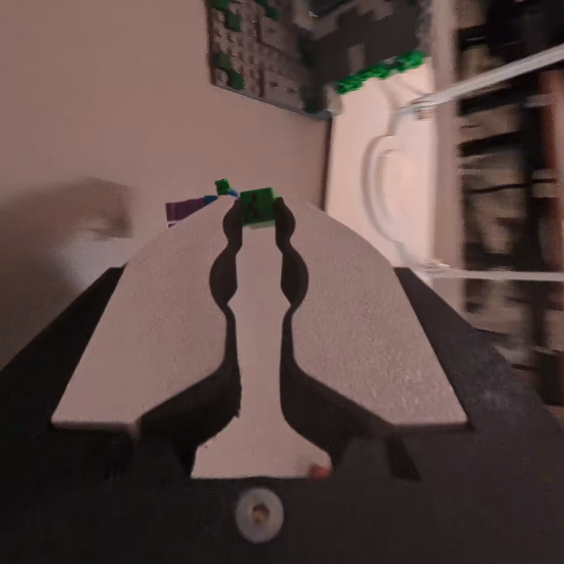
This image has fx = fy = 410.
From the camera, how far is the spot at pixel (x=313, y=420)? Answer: 0.076 metres.
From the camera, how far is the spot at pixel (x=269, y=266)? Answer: 0.230 metres.
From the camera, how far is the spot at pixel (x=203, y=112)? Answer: 0.193 metres.
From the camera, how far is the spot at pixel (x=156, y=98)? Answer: 0.172 metres.
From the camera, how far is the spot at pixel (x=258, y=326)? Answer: 0.224 metres.
